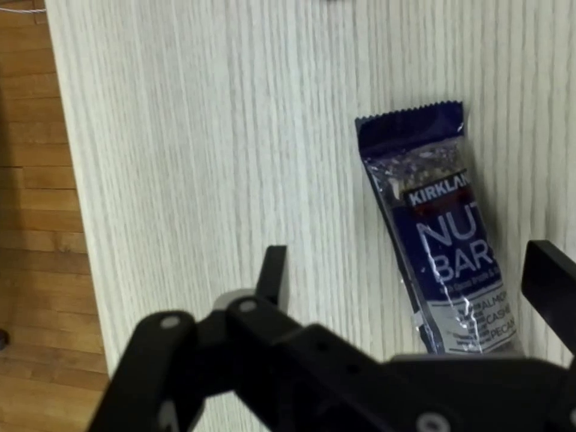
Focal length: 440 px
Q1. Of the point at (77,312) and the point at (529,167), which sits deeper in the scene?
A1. the point at (77,312)

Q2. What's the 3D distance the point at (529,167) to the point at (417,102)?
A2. ~5.3 cm

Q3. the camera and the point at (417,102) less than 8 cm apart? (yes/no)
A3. no

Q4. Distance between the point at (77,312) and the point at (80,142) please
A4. ~111.3 cm

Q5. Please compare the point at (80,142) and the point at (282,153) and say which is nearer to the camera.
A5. the point at (282,153)

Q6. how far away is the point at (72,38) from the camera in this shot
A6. ~24.2 cm

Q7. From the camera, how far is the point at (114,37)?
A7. ~23.3 cm

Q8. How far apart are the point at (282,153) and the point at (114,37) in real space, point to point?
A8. ~10.7 cm

